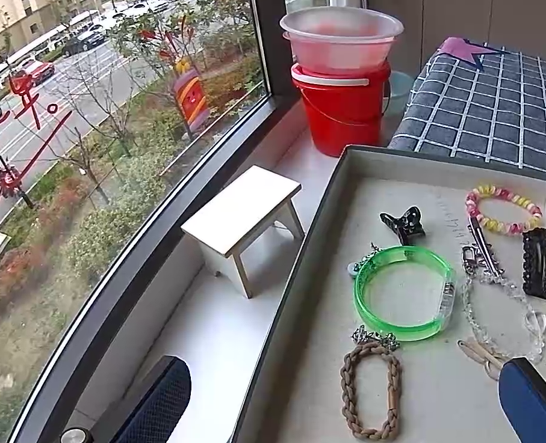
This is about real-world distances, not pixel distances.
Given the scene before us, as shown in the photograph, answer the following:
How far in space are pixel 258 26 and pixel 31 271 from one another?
3.413ft

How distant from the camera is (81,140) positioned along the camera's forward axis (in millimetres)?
735

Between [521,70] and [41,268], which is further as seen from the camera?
[41,268]

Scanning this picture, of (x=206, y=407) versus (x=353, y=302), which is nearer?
(x=353, y=302)

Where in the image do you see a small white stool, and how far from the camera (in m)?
[243, 221], 0.908 m

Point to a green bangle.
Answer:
(403, 293)

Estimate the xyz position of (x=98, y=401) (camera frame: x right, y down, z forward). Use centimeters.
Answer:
(-44.8, 41.7, 76.2)

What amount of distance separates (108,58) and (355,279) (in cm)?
77.4

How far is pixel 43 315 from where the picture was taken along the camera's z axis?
70.9 centimetres

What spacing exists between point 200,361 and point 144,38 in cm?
81.3

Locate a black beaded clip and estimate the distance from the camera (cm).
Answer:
[538,263], 24.0 cm

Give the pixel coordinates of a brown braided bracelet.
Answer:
(371, 395)

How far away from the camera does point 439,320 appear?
222 millimetres

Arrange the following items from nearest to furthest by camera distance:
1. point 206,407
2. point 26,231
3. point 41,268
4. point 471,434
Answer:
1. point 471,434
2. point 26,231
3. point 41,268
4. point 206,407

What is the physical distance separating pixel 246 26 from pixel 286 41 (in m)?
0.16

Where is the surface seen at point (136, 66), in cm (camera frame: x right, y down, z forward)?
(-34.7, -38.0, 81.9)

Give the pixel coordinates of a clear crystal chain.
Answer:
[502, 311]

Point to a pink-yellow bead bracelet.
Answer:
(504,207)

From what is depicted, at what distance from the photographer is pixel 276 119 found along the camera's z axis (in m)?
1.31

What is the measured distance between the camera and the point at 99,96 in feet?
2.45

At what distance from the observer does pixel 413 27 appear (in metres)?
1.38

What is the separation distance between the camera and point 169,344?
927 millimetres

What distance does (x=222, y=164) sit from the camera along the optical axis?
1.11m
